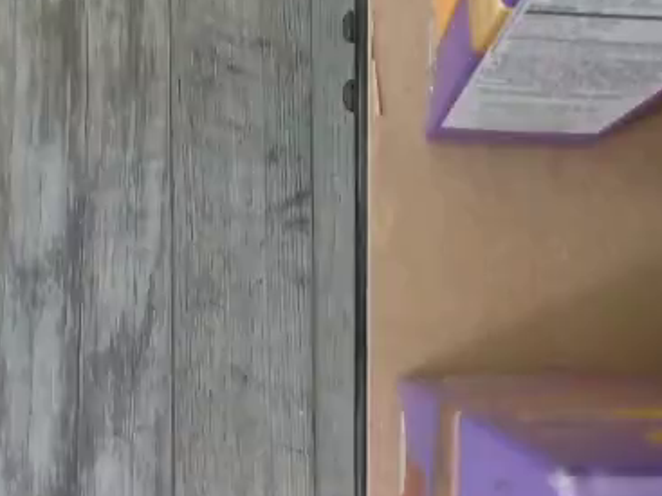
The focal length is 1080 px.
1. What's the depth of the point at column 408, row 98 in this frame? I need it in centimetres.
30.6 centimetres
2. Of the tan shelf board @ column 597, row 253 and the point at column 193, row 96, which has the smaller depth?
the tan shelf board @ column 597, row 253
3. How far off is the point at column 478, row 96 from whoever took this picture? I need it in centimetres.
24.4 centimetres
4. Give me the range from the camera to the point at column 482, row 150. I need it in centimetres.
30.4 centimetres
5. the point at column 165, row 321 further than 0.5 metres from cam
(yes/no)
no
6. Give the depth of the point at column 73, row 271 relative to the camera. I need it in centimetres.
36.9 centimetres
